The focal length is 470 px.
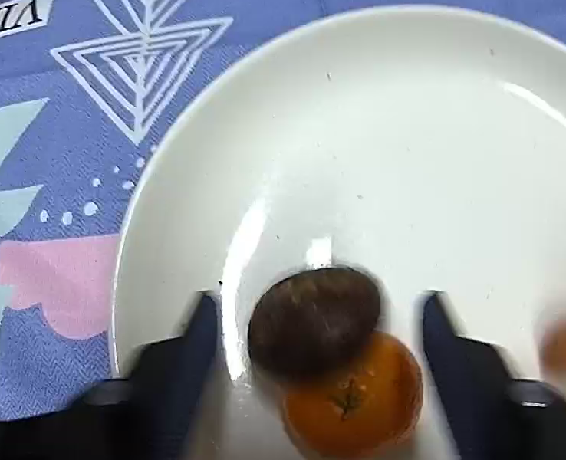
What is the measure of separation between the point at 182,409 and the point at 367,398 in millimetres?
60

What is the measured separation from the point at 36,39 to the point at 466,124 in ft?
0.806

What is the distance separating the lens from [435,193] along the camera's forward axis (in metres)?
0.189

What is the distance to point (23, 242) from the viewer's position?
0.196 meters

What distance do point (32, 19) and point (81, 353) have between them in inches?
8.17

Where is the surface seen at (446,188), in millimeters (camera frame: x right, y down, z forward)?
(69, -17, 189)

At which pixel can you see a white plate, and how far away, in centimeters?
[402, 113], 19.9 centimeters

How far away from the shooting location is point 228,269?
17.9 cm

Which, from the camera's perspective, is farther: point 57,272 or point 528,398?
point 57,272

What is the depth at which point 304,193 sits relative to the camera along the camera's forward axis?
19.0cm

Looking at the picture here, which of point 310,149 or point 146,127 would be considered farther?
point 146,127

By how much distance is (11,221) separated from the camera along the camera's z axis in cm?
20.0

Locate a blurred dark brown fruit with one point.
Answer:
[314, 323]

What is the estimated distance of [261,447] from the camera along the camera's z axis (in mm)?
157

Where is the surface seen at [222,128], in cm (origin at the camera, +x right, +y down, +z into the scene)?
(-2.4, -3.9, 17.9)

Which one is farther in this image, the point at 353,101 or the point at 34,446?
the point at 353,101

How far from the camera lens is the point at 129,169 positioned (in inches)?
8.15

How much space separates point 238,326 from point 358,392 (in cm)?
5.9

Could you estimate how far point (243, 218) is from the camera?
18.5cm
